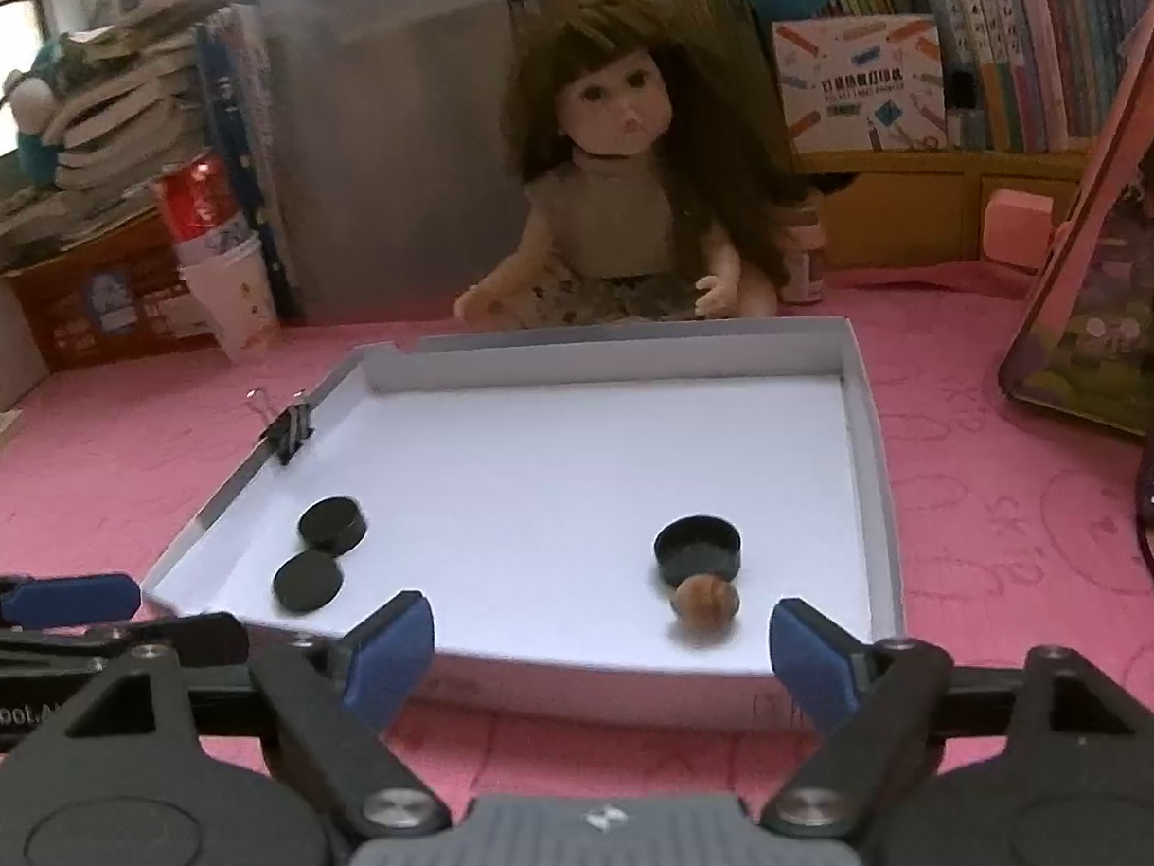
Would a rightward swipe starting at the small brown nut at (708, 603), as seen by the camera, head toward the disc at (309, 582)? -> no
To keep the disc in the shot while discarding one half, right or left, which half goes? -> right
